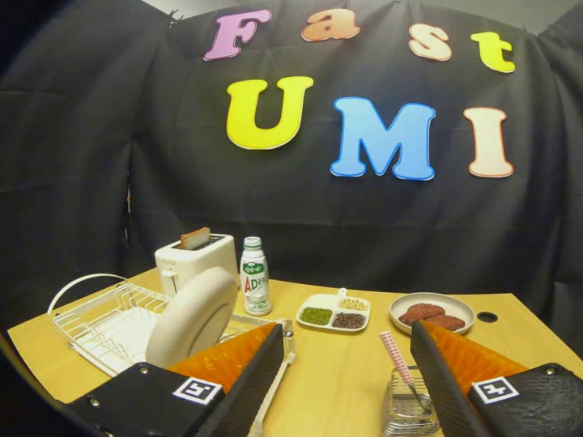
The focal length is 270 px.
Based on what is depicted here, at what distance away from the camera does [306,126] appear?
815mm

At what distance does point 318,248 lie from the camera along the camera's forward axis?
0.851 meters

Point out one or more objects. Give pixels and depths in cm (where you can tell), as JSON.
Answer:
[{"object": "white wire dish rack", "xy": [104, 317]}, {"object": "spoon", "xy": [401, 365], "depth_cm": 24.0}, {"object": "white toaster", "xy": [197, 260], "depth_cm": 50.2}, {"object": "cream plate", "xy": [193, 317]}, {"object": "small metal basket", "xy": [406, 410]}, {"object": "green-labelled bottle", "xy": [254, 277], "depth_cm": 53.1}]

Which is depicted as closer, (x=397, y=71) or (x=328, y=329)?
(x=328, y=329)

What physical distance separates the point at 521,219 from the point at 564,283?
0.329 meters

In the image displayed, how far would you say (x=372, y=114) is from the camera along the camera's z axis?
761 millimetres

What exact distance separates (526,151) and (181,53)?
1460mm

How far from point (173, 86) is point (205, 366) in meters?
1.159

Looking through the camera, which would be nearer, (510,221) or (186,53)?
(510,221)

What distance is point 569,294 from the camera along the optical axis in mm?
468

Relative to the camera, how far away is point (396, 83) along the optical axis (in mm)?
729

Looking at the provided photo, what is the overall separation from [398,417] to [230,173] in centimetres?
87.4

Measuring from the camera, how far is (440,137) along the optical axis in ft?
2.349

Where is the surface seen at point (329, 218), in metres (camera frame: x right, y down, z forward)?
(0.121, 0.001, 0.833)

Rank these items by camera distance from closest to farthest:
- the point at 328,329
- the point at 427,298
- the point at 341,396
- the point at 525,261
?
the point at 341,396 < the point at 328,329 < the point at 427,298 < the point at 525,261

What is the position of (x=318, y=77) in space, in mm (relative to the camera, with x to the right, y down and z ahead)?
(64, -555, 787)

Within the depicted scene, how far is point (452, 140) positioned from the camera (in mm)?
705

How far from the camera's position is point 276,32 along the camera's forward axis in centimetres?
80.0
